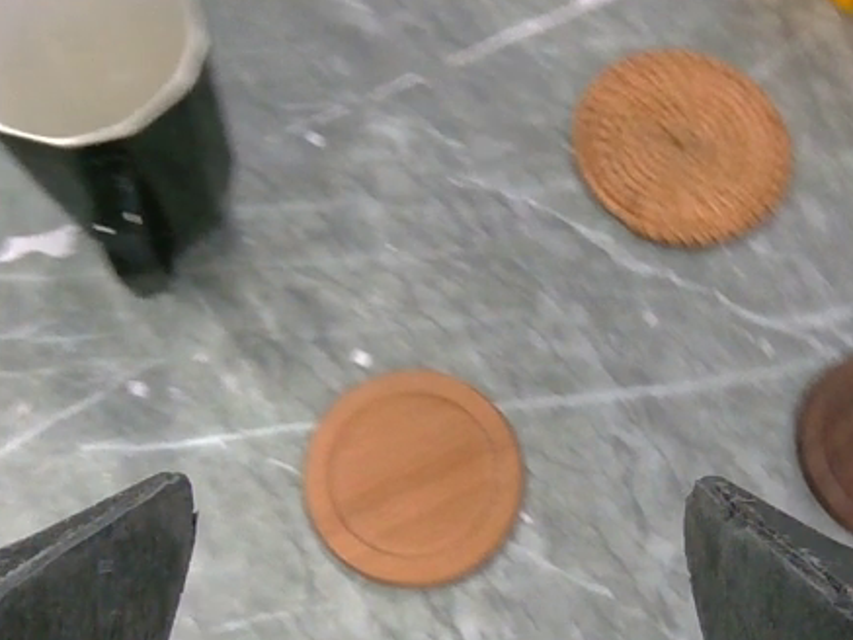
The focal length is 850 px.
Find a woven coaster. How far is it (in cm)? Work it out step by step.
Pixel: (682, 151)
Edges: (605, 70), (758, 223)
Size in pixels = √((758 - 605)² + (223 - 70)²) = 216 px
True size ≈ 10.6 cm
Depth = focal length · true size / size in pixels = 850 · 10.6 / 216 = 41.7 cm
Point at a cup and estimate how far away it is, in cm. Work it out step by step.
Pixel: (73, 30)
Edges: (24, 169), (197, 6)
Size in pixels = √((197 - 24)² + (169 - 6)²) = 238 px
True size ≈ 7.9 cm
Depth = focal length · true size / size in pixels = 850 · 7.9 / 238 = 28.2 cm
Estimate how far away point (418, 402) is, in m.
0.358
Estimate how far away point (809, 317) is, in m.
0.390
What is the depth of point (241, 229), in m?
0.382
